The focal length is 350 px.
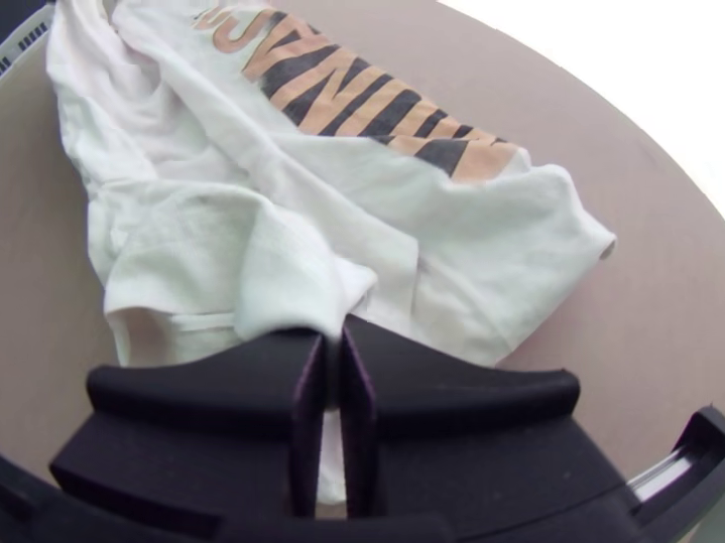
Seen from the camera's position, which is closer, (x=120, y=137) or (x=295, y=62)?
(x=120, y=137)

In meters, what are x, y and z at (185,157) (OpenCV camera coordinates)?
(-0.132, -0.082, 0.223)

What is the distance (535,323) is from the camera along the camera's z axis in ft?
0.52

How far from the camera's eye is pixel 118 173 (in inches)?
7.58

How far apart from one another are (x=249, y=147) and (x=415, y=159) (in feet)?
0.36

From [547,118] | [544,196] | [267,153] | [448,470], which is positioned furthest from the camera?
[547,118]

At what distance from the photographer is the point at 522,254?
168mm

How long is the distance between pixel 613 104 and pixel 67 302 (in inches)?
22.80

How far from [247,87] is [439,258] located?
0.21 m

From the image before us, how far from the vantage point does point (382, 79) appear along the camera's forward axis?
10.17 inches

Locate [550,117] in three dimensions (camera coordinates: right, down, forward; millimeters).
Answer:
(181, -139, 269)

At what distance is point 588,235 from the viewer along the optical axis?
0.15m

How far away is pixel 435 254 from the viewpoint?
0.616 feet

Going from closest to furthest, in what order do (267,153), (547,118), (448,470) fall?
(448,470) < (267,153) < (547,118)

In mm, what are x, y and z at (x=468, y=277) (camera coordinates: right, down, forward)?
(55, 4, 176)

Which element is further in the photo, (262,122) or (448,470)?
(262,122)

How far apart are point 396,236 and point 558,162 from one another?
0.577 feet

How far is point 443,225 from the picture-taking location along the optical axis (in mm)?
189

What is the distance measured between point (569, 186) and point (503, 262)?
0.06m

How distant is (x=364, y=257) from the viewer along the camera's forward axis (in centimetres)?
19.1

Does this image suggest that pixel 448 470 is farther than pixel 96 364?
No

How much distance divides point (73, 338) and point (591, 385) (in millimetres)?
386

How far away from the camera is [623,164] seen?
10.17 inches
